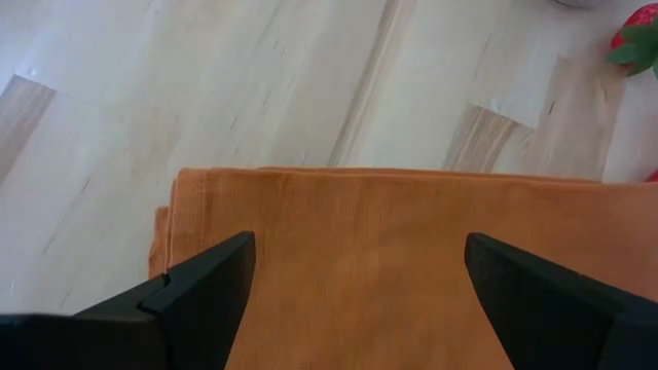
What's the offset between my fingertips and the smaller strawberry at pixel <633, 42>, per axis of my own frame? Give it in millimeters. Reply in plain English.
Should be 153 mm to the right, 68 mm up and 98 mm forward.
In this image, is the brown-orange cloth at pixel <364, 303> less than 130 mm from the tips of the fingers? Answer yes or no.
yes
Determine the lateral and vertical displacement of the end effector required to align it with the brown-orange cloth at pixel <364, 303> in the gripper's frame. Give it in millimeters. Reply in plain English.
To line the gripper up with the brown-orange cloth at pixel <364, 303> in its own frame, it should move 5 mm to the right and 49 mm down.
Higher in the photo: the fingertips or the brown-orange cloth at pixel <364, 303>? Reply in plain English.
The fingertips are higher in the photo.
